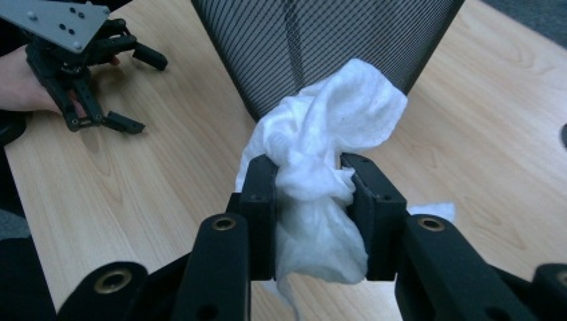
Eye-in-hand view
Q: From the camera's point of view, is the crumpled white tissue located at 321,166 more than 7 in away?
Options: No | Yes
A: No
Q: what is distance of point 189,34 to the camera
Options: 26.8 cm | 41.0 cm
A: 41.0 cm
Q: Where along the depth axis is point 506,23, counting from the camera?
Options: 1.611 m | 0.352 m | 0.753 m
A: 0.352 m
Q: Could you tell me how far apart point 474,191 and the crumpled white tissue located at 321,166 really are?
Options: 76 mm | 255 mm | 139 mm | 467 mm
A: 255 mm
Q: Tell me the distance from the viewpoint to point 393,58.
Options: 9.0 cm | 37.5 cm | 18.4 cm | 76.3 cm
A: 18.4 cm
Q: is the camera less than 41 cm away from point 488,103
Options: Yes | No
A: Yes
